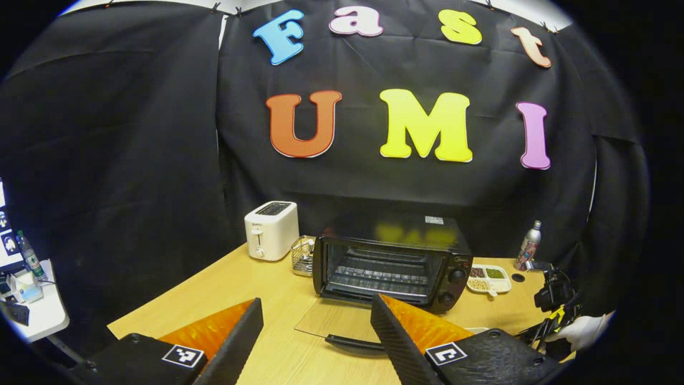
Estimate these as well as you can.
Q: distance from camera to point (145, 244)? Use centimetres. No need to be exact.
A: ~62 centimetres
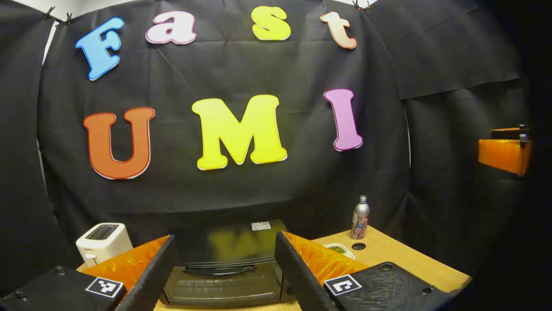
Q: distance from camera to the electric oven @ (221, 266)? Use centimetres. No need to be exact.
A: ~31 centimetres
